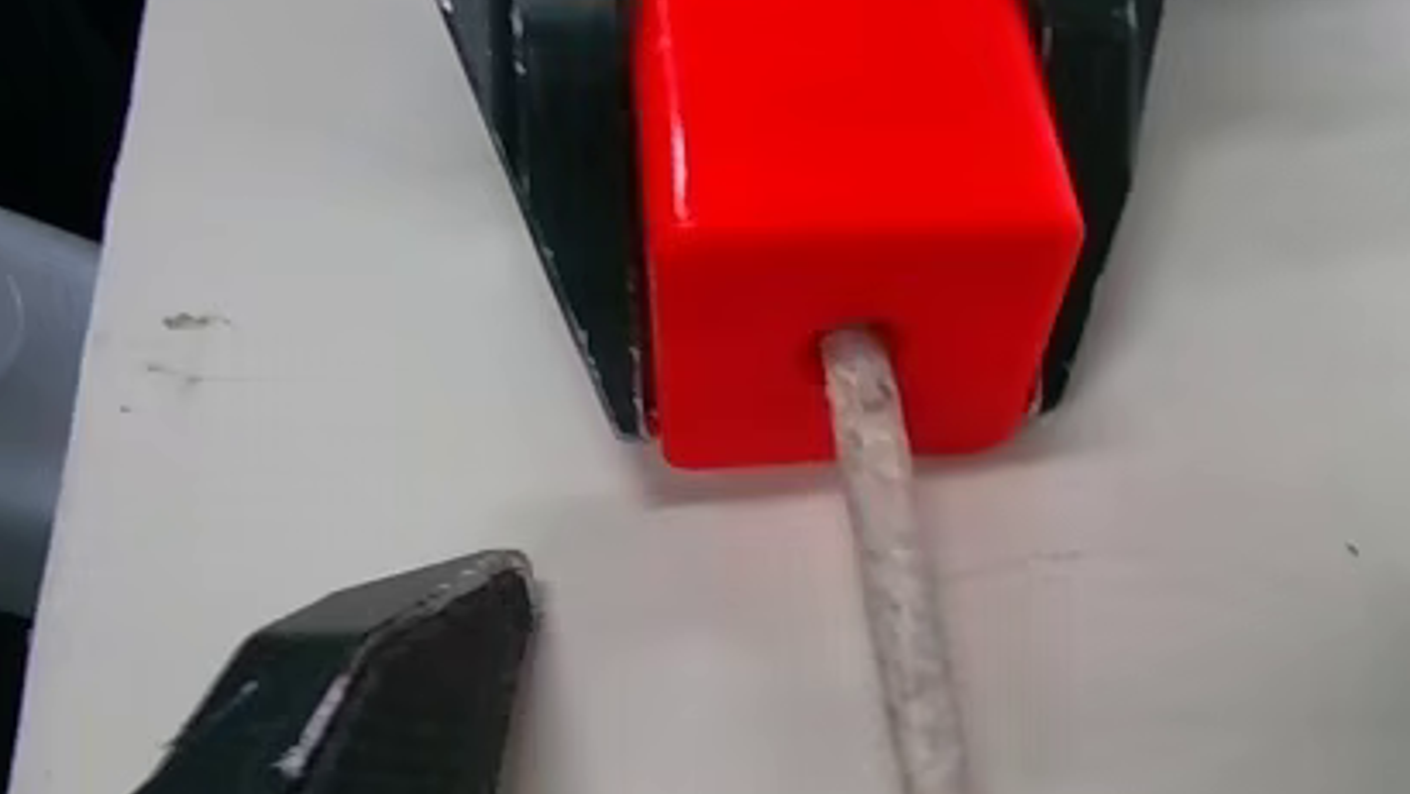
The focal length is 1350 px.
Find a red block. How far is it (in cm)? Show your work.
Location: (851, 187)
Edges: (640, 206), (1072, 183)
Apparent size = √((1072 − 640)² + (206 − 183)²) = 433 px
True size ≈ 3.0 cm
Depth = focal length × true size ÷ apparent size = 1350 × 3.0 ÷ 433 = 9.4 cm
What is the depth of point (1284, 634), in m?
0.102
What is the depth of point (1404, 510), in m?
0.106
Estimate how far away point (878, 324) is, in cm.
9.9
